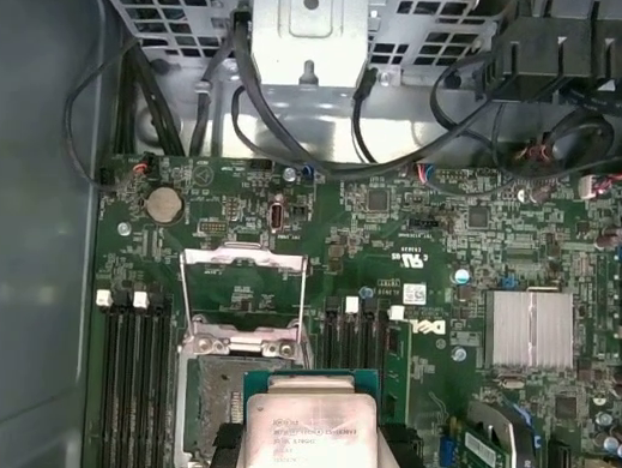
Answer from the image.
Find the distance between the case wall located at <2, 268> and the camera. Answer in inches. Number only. 7.3
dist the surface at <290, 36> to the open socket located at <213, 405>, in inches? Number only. 7.5
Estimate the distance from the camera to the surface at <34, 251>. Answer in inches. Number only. 8.3
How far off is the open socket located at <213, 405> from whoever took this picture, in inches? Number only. 10.2
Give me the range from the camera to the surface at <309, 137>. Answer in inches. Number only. 11.6
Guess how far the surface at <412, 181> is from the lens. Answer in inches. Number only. 11.0
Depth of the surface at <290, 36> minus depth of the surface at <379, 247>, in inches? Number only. -2.9
